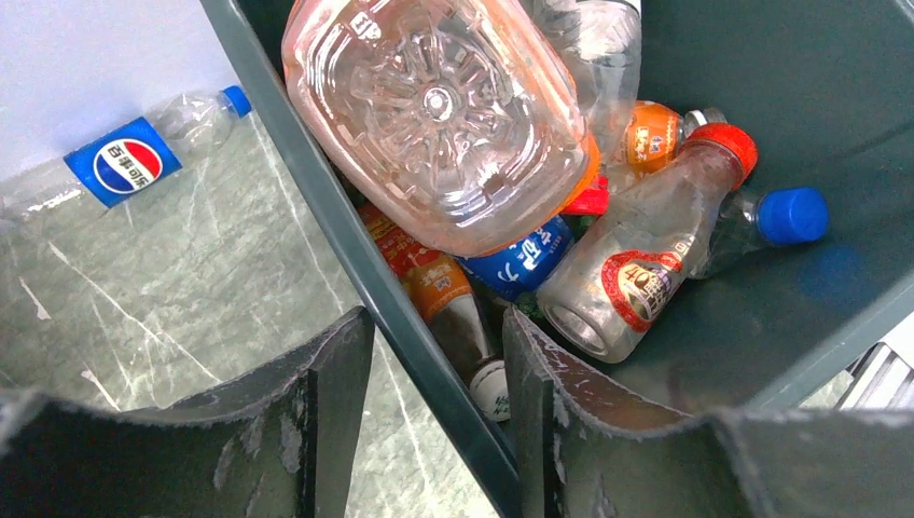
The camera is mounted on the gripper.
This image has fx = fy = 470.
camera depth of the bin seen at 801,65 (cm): 24.5
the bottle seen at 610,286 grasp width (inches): 2.2
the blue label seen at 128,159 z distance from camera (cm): 42.4
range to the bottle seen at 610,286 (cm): 23.1
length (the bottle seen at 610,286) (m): 0.157
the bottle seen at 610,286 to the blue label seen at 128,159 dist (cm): 43.8
